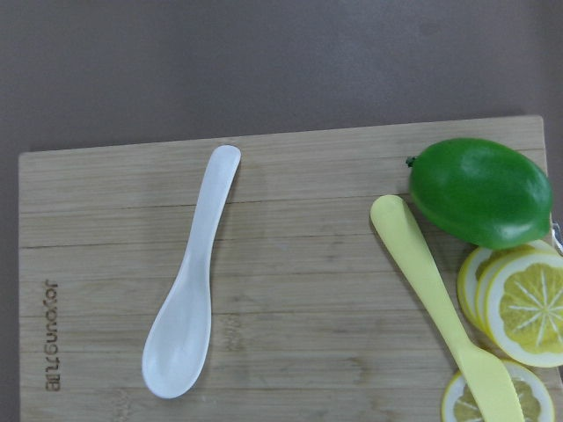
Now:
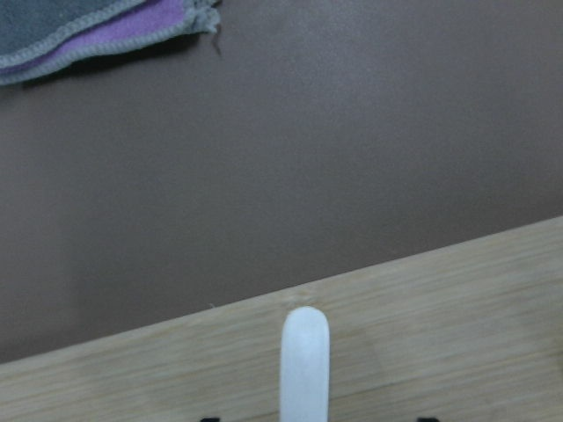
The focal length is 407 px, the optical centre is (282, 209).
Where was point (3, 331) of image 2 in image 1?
[43, 135]
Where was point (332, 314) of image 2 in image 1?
[245, 153]
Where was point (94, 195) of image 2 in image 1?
[118, 61]
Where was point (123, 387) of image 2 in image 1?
[113, 174]
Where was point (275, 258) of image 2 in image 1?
[222, 121]
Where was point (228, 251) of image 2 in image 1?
[194, 112]
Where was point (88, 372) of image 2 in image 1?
[93, 161]
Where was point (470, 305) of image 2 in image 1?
[326, 163]
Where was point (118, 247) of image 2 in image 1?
[126, 96]
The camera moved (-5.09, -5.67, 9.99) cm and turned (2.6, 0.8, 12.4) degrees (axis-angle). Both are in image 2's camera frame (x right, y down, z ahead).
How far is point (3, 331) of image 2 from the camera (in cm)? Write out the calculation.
Match in image 1: (43, 135)
Lens distortion: small
Corrected for the turn = (43, 135) rotated by (-2.6, -0.8, -12.4) degrees = (28, 207)
Parallax in y = 207 - 331 = -124 px
Pixels from centre = 207 - 209 = -2 px
Depth = (focal length · move down - pixels from centre · move ahead) / parallax = (407 · (-5.67) - (-2) · 9.99) / (-124) = (-2307.69 - (-19.98)) / (-124) = -2287.71 / (-124) = 18.4 cm
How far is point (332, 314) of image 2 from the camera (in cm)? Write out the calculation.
Match in image 1: (245, 153)
Lens distortion: small
Corrected for the turn = (245, 153) rotated by (-2.6, -0.8, -12.4) degrees = (230, 181)
Parallax in y = 181 - 314 = -133 px
Pixels from centre = 181 - 209 = -28 px
Depth = (focal length · move down - pixels from centre · move ahead) / parallax = (407 · (-5.67) - (-28) · 9.99) / (-133) = (-2307.69 - (-279.72)) / (-133) = -2027.97 / (-133) = 15.2 cm
